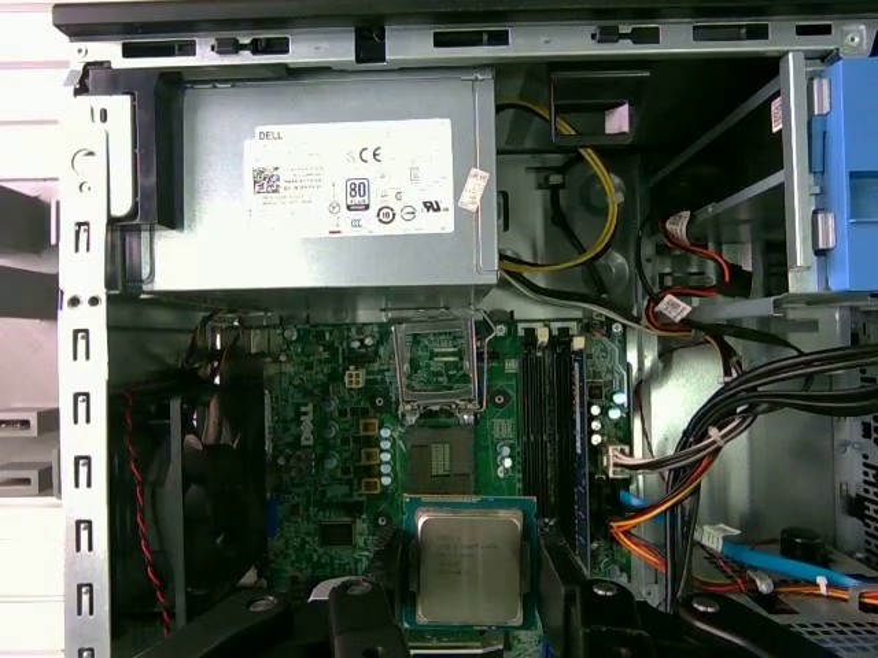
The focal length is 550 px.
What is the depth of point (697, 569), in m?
0.307
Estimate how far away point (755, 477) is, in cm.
34.9
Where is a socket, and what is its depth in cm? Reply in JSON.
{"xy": [442, 459], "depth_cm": 33.8}
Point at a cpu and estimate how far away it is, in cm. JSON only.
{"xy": [469, 565], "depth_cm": 15.1}
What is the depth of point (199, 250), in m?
0.202
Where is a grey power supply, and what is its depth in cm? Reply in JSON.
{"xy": [323, 180], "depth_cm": 20.1}
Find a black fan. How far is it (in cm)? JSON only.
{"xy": [194, 468], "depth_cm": 22.0}
